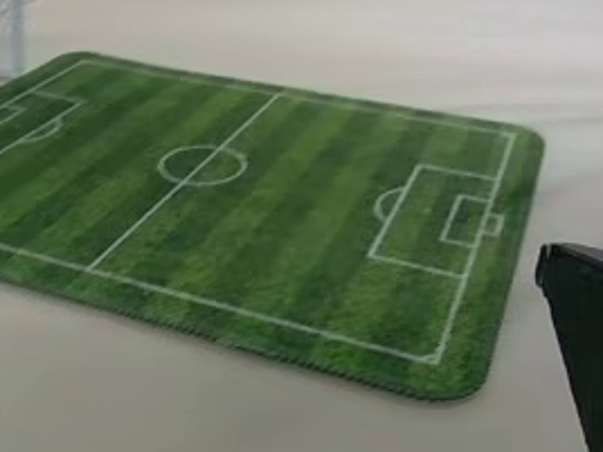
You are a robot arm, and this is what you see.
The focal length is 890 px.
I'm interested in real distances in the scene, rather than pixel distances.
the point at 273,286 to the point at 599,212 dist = 4.9 inches
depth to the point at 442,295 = 10.4 inches
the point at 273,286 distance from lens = 10.3 inches
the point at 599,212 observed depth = 12.6 inches
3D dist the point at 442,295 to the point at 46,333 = 4.4 inches
